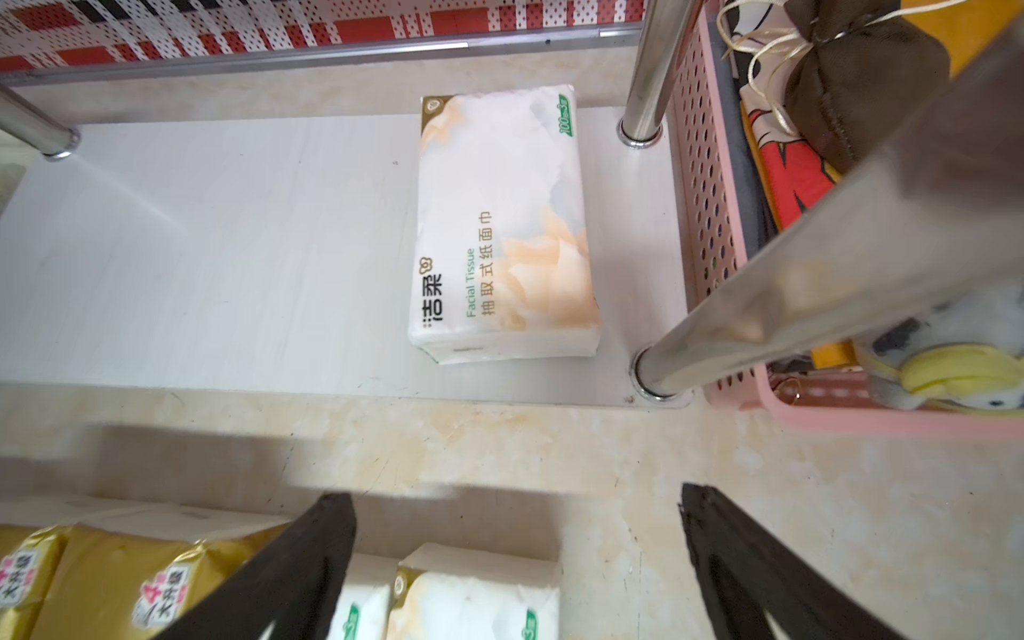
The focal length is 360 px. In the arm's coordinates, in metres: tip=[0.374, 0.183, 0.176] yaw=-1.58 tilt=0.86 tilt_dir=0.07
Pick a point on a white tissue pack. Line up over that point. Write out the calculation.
White tissue pack: pixel (503, 289)
Where the gripper would land: (538, 492)
Gap right in the image ≈ -0.010 m
Gap up in the image ≈ 0.082 m
Image right, in the arm's axes = (cos(yaw), sin(yaw)) = (cos(-1.58), sin(-1.58)) = (-0.009, -1.000)
Image up, in the arm's axes = (-sin(yaw), cos(yaw)) = (1.000, -0.009)
Move = gap right · image right + gap up · image up = -0.010 · (-0.009, -1.000) + 0.082 · (1.000, -0.009) = (0.082, 0.009) m
Goal = tip + move = (0.374, 0.183) + (0.082, 0.009) = (0.456, 0.192) m
Distance to move = √(0.082² + 0.009²) = 0.082 m
Lined up already (within 0.02 m)? 0.082 ≥ 0.02, so no
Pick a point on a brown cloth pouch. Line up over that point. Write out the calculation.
Brown cloth pouch: pixel (869, 72)
Where the gripper would land: (538, 492)
Gap right in the image ≈ 0.192 m
Gap up in the image ≈ 0.206 m
Image right, in the arm's axes = (cos(yaw), sin(yaw)) = (cos(-1.58), sin(-1.58)) = (-0.009, -1.000)
Image up, in the arm's axes = (-sin(yaw), cos(yaw)) = (1.000, -0.009)
Move = gap right · image right + gap up · image up = 0.192 · (-0.009, -1.000) + 0.206 · (1.000, -0.009) = (0.204, -0.194) m
Goal = tip + move = (0.374, 0.183) + (0.204, -0.194) = (0.578, -0.011) m
Distance to move = √(0.204² + (-0.194)²) = 0.282 m
Lined up already (within 0.02 m)? 0.282 ≥ 0.02, so no
